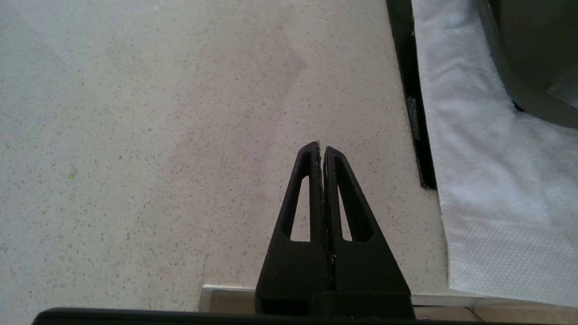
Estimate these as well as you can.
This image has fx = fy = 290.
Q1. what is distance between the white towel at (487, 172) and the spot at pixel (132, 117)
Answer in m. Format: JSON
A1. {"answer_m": 0.406}

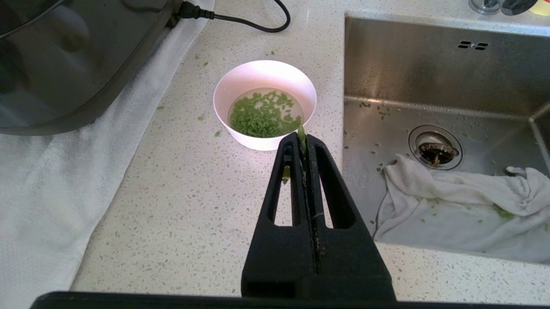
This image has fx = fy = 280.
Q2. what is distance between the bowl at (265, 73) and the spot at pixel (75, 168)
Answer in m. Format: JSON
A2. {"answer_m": 0.262}

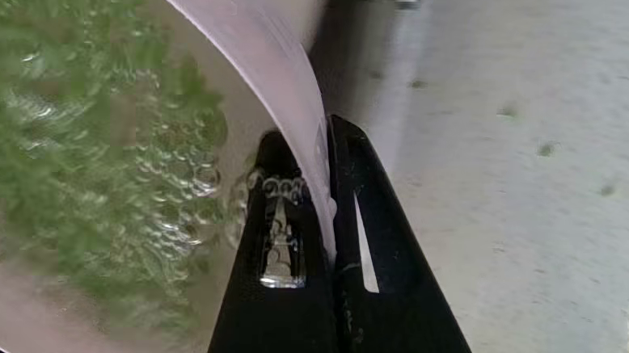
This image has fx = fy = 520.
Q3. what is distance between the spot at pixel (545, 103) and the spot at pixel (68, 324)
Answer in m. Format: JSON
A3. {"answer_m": 0.286}

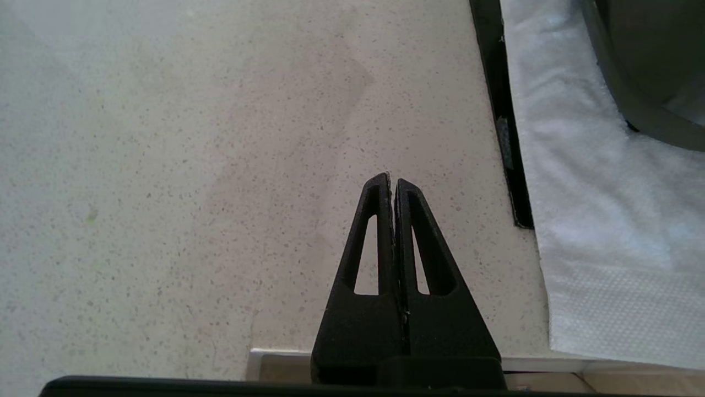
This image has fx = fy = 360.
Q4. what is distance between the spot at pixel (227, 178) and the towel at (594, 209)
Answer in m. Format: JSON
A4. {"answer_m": 0.327}

